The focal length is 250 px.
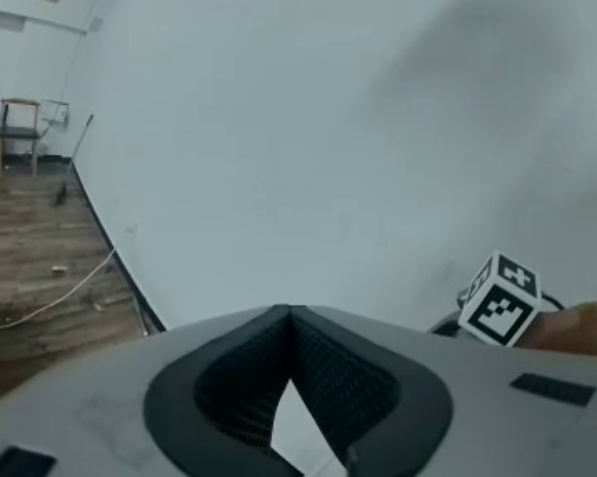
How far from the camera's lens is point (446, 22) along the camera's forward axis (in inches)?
13.30

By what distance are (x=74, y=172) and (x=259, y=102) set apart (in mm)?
2661

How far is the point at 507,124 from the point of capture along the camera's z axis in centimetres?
33.6

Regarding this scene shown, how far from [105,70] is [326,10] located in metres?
1.873

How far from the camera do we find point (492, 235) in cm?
38.8

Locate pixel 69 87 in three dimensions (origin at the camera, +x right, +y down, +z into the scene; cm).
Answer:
(-240.0, -144.4, 171.1)

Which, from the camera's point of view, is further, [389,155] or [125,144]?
[125,144]

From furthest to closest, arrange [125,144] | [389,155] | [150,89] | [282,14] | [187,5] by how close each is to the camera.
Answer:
[125,144], [150,89], [187,5], [282,14], [389,155]

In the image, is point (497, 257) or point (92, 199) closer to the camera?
point (497, 257)

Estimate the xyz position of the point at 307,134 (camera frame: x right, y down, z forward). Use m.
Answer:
(0.023, -0.241, 0.551)

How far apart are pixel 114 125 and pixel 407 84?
164.3 centimetres

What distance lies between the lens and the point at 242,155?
0.671m

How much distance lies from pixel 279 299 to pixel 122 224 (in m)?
1.112

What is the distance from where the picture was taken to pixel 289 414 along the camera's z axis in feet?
2.465

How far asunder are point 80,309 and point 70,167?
2049 millimetres

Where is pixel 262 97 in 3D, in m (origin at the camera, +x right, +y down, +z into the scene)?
(-0.096, -0.378, 0.603)

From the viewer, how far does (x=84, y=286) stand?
112.4cm

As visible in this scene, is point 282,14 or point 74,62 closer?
point 282,14

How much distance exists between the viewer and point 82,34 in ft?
4.880

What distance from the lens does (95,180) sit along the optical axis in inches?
59.81

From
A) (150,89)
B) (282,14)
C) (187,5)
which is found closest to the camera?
(282,14)

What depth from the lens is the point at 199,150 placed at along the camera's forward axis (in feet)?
2.557

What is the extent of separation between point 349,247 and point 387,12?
0.522m
